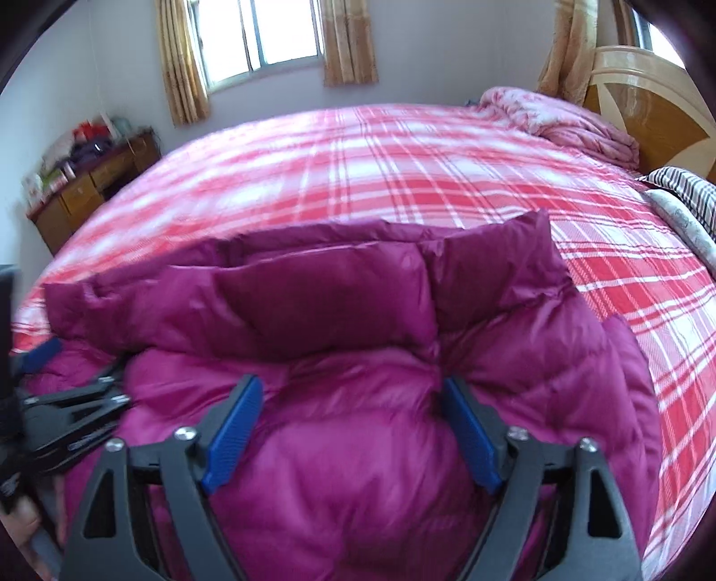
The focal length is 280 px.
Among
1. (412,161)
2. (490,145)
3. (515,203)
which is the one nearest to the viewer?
(515,203)

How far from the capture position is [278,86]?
1.345m

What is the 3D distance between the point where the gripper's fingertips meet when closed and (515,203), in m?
0.276

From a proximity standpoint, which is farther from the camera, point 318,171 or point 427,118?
point 427,118

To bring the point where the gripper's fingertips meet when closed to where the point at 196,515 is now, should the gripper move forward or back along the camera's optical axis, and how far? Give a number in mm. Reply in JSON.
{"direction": "back", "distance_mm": 91}

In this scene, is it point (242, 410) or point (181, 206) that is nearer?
point (242, 410)

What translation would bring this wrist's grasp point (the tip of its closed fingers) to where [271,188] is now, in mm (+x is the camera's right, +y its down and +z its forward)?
(-108, -193, 205)

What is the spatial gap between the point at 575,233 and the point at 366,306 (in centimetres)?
26.8

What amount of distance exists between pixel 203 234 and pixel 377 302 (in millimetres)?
252

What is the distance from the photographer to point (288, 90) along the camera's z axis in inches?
53.98

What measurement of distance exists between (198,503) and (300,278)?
9.2 centimetres

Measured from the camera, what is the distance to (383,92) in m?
1.337

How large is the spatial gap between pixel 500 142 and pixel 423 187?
1.164ft

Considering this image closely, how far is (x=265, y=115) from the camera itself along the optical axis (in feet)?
4.938

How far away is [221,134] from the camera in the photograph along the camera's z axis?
3.004 ft

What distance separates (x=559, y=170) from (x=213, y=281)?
55.3 centimetres

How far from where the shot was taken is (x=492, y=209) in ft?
0.819

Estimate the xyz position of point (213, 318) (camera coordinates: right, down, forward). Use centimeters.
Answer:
(-6.8, 0.7, 12.3)

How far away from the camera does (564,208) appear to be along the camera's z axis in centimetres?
25.1

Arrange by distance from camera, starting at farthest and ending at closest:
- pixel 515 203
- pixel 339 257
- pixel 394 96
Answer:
1. pixel 394 96
2. pixel 515 203
3. pixel 339 257

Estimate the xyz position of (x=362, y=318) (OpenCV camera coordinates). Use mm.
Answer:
(5, 6, 119)

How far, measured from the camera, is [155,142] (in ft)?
4.945

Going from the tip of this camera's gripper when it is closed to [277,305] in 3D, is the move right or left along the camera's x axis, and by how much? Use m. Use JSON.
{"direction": "left", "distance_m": 0.034}

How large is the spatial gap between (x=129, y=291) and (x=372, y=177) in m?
0.294

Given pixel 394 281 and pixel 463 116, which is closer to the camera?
pixel 394 281

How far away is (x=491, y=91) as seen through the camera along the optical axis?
2.275 feet

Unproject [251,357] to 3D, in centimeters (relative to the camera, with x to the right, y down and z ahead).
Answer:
(-5.0, 2.7, 12.9)
